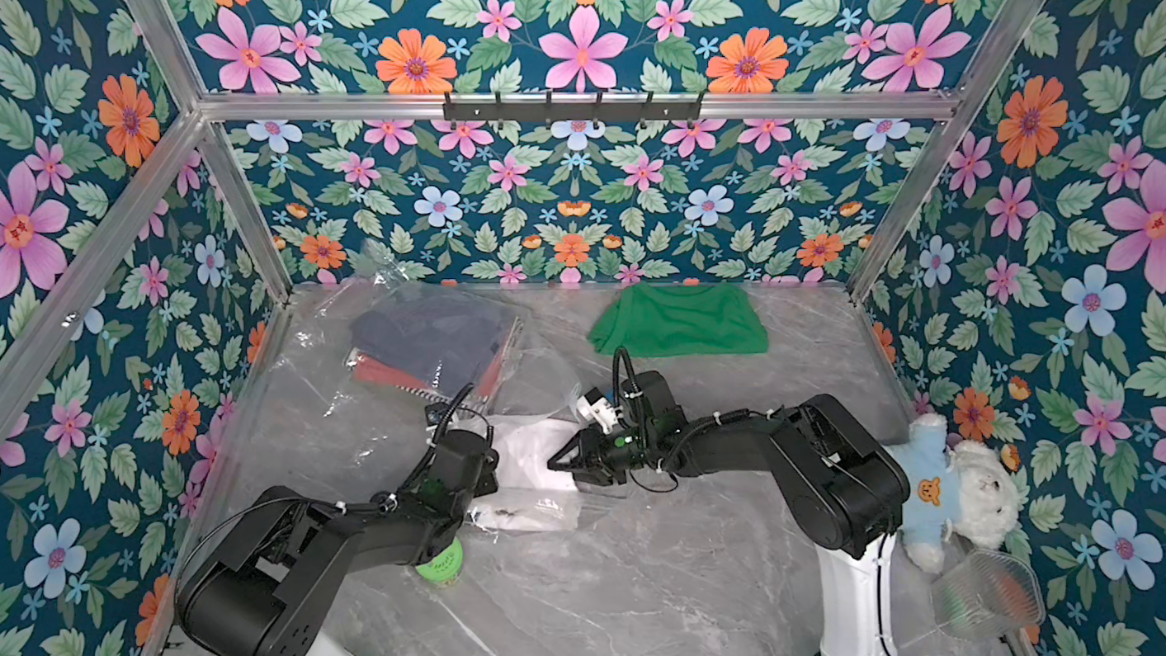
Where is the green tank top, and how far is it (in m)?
(644, 325), 1.131 m
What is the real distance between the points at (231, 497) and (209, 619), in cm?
56.8
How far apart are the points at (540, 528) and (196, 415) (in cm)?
58.7
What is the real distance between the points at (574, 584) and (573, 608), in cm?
3.3
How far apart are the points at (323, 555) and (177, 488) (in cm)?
61.1
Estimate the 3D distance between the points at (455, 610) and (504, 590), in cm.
7.2
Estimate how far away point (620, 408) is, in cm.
94.0
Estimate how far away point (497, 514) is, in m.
0.90
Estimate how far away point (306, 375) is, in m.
1.09
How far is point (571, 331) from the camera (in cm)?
116.0
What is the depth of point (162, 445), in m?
0.91
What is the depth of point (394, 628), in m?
0.83
